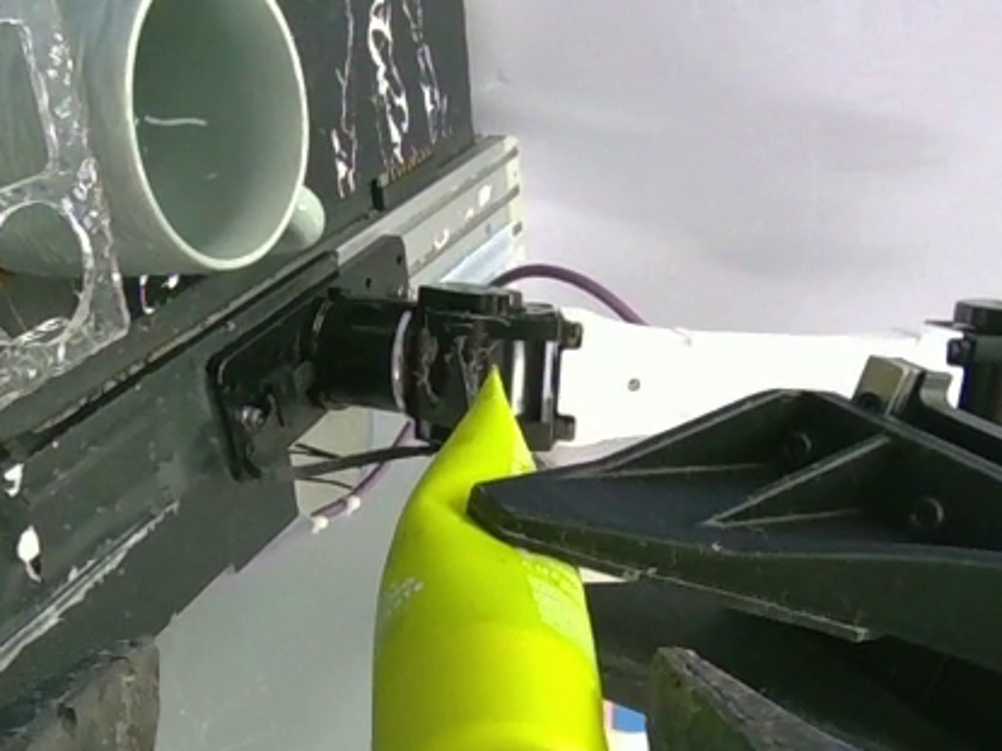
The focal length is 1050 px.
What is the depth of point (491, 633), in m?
0.139
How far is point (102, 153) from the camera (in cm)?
28.3
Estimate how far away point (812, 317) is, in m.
0.752
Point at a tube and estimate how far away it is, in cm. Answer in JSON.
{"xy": [488, 687], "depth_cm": 12.6}
